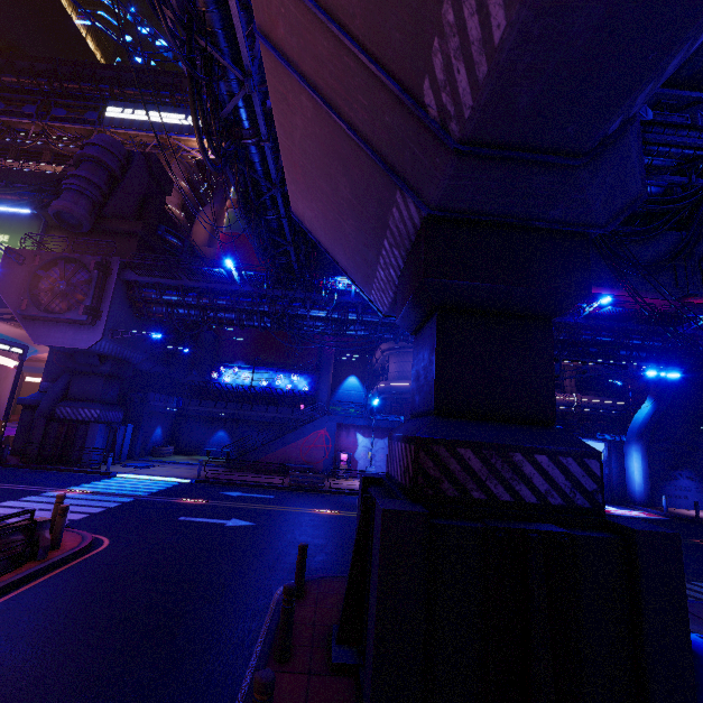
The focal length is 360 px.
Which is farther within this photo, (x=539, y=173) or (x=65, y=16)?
(x=65, y=16)

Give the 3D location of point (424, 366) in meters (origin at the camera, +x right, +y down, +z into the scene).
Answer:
(1.44, 0.29, 7.05)

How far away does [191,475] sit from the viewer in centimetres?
2256

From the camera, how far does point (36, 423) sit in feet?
75.0

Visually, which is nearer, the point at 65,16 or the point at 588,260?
the point at 588,260

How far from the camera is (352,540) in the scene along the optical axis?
1280 centimetres

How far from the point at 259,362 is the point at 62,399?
801 inches

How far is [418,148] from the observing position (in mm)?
5355

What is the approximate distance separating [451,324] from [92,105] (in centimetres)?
6383

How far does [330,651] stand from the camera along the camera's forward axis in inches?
236

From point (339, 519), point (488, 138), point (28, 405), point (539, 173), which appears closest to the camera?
point (488, 138)

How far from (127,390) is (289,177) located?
87.0 feet

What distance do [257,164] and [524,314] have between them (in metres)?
13.2

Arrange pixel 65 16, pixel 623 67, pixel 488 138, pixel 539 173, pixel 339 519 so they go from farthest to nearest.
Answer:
1. pixel 65 16
2. pixel 339 519
3. pixel 539 173
4. pixel 488 138
5. pixel 623 67

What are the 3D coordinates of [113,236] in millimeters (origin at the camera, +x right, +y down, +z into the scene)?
(-19197, -9333, 28965)

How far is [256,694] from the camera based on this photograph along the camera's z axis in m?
3.68

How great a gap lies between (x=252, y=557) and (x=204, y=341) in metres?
32.3

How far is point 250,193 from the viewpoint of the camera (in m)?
15.5

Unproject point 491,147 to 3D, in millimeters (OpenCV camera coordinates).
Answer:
(1830, -2661, 4700)

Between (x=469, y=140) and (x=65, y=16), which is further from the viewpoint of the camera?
(x=65, y=16)

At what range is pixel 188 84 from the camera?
9492 mm

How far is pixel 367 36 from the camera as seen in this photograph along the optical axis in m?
4.75

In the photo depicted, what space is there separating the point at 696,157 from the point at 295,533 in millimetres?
15023
